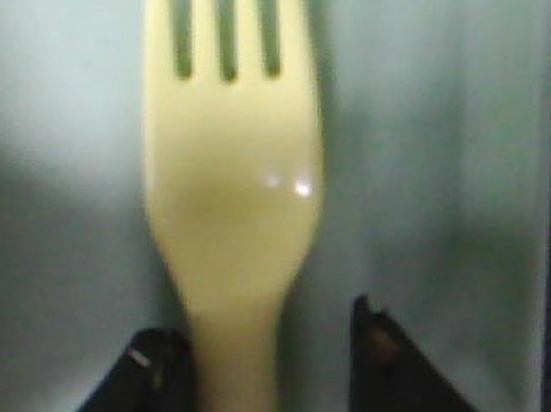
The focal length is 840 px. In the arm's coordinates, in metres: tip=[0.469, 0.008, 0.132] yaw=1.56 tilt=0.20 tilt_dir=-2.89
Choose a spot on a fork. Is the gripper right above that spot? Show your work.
Fork: at (232, 141)
Where the gripper would land: (274, 387)
Gap right in the image ≈ -0.005 m
Gap up in the image ≈ 0.033 m
Image right, in the arm's axes = (cos(yaw), sin(yaw)) = (cos(1.56), sin(1.56)) = (0.011, 1.000)
Image up, in the arm's axes = (-sin(yaw), cos(yaw)) = (-1.000, 0.011)
Move = gap right · image right + gap up · image up = -0.005 · (0.011, 1.000) + 0.033 · (-1.000, 0.011) = (-0.033, -0.005) m
Goal = tip + move = (0.469, 0.008) + (-0.033, -0.005) = (0.436, 0.003) m
Distance to move = √((-0.033)² + (-0.005)²) = 0.033 m
Lined up (within 0.02 m)? 0.033 ≥ 0.02, so no
